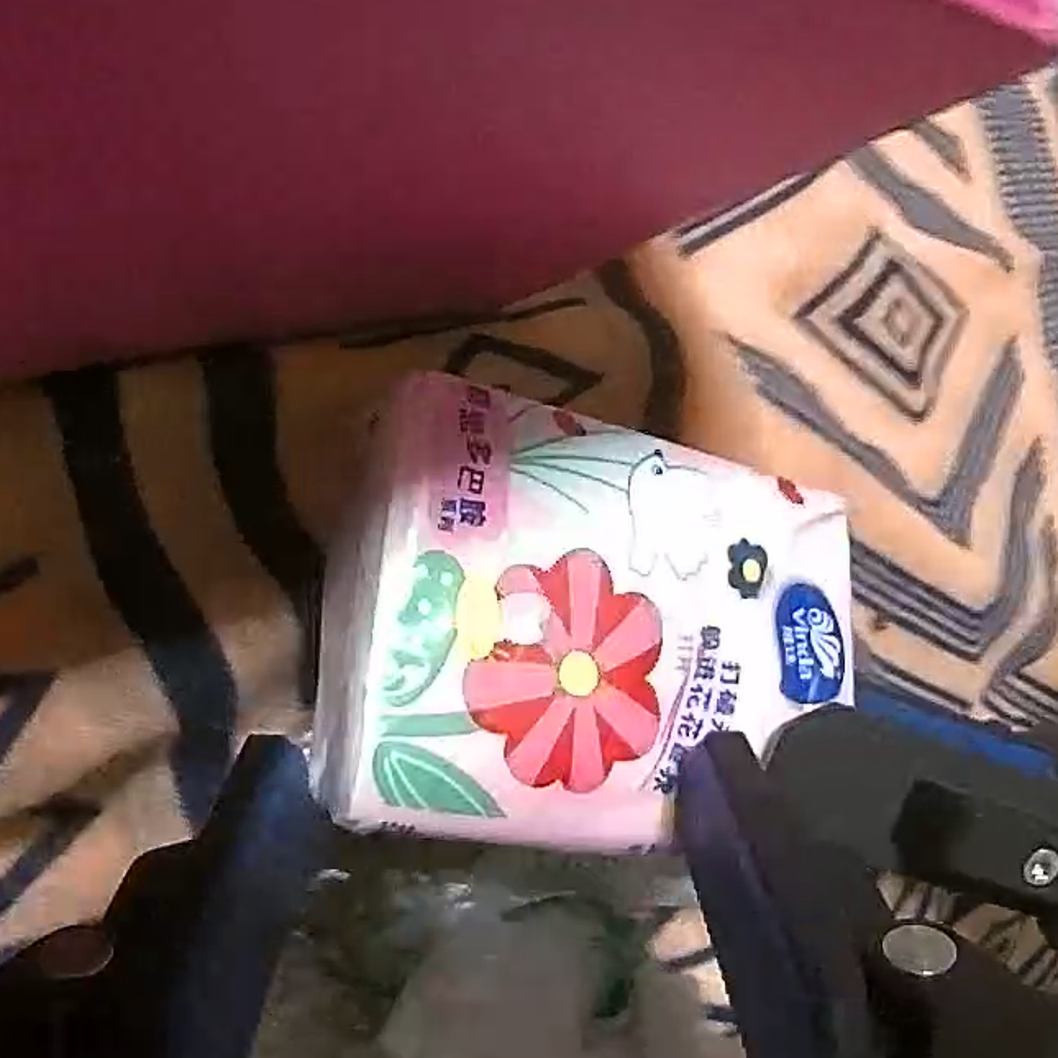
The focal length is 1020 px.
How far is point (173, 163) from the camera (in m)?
0.068
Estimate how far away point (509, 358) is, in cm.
15.9
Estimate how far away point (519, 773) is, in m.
0.114
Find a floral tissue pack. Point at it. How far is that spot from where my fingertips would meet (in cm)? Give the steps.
Where the fingertips would meet: at (501, 766), depth ≈ 13.1 cm
Floral tissue pack: at (556, 602), depth ≈ 12.0 cm
Ahead = object depth - fingertip depth = 12.0 - 13.1 = -1.1 cm
Right of the fingertips ≈ 0.7 cm
Down from the fingertips ≈ -2.3 cm
Total distance = √(ahead² + right² + down²) = √((-1.1)² + 0.7² + (-2.3)²) = 2.6 cm
